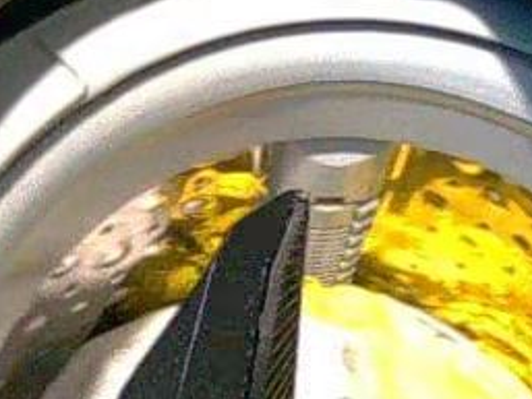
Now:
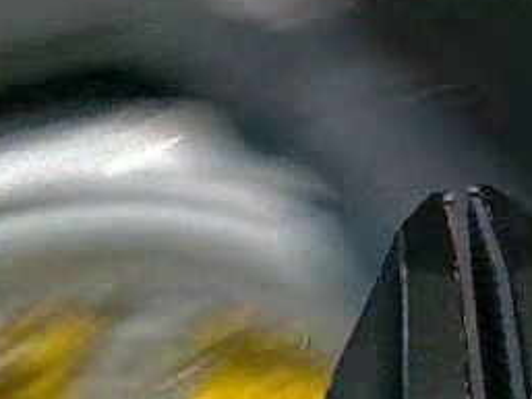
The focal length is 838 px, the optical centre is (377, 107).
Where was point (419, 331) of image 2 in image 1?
on the gripper
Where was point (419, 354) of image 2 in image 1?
on the gripper
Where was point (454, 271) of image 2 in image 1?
on the gripper
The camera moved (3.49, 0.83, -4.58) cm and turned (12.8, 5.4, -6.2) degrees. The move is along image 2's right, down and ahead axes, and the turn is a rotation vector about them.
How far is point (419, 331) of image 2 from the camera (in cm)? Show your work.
Same point in image 1: it moves with the camera, so can't triangulate
Estimated depth ≈ 7.8 cm
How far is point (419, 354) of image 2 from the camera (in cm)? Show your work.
Same point in image 1: it moves with the camera, so can't triangulate
Estimated depth ≈ 7.6 cm
